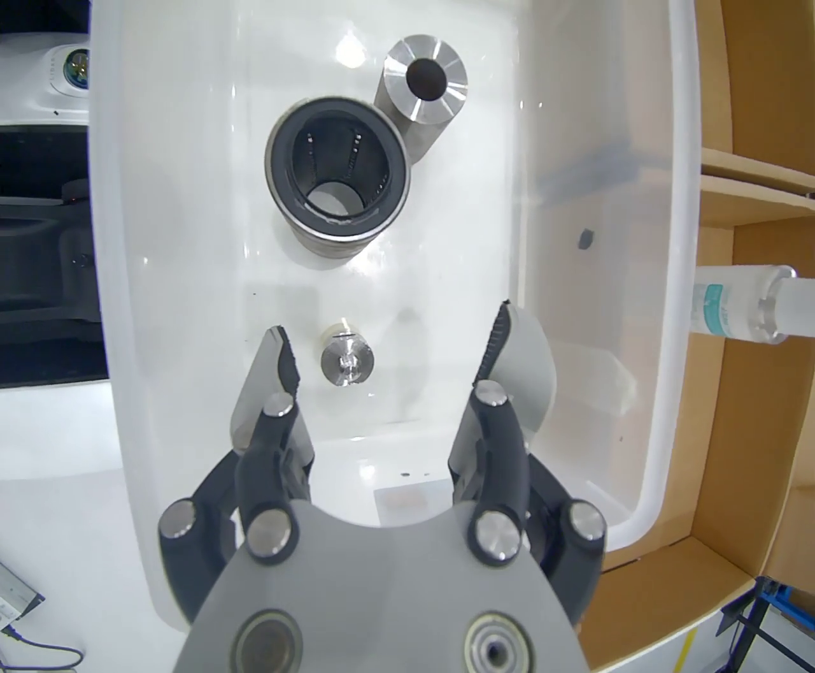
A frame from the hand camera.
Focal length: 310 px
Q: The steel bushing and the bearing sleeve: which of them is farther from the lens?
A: bearing sleeve
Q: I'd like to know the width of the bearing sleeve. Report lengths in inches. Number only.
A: 2.0
